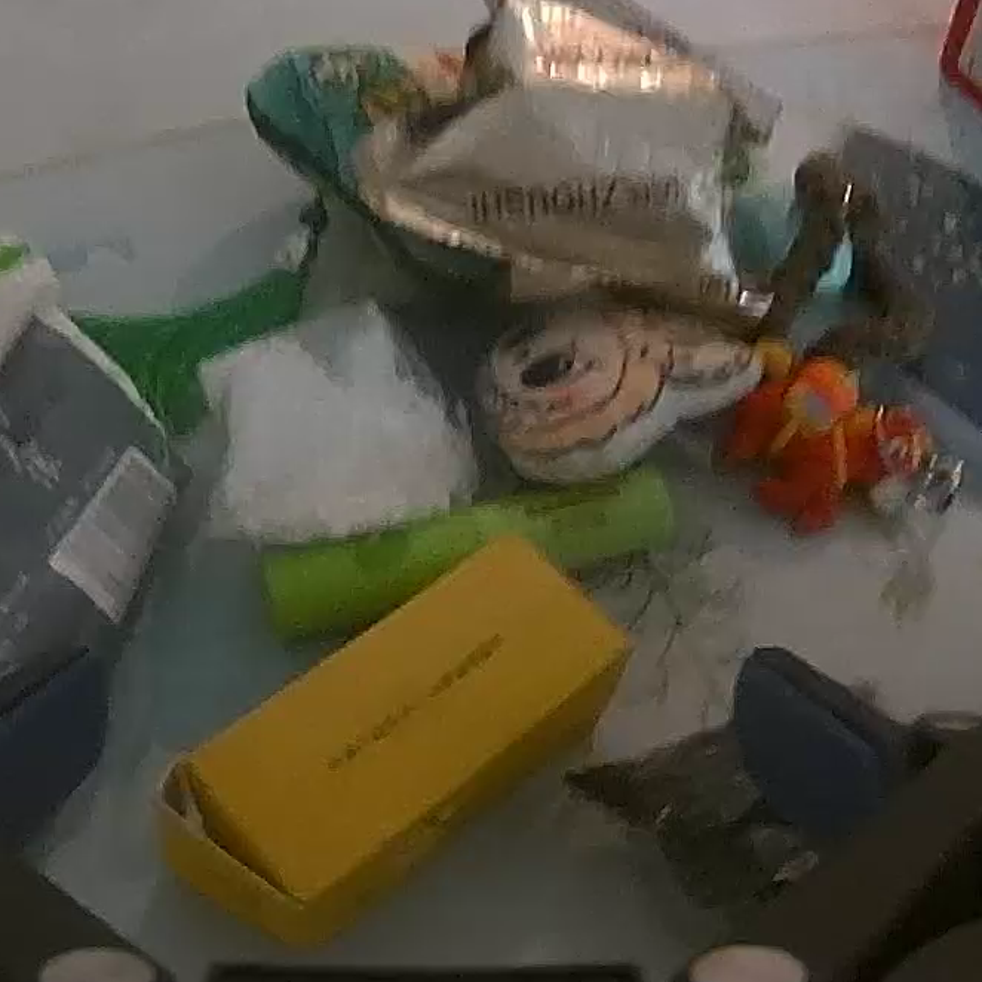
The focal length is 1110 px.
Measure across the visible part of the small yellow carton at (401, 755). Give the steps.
Actual size ≈ 3.2 cm
Edges: (325, 660), (454, 821)
Size in pixels = sqrt((454 - 325)^2 + (821 - 660)^2) = 206 px
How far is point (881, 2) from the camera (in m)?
0.42
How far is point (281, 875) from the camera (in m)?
0.15
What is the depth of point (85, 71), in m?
0.34
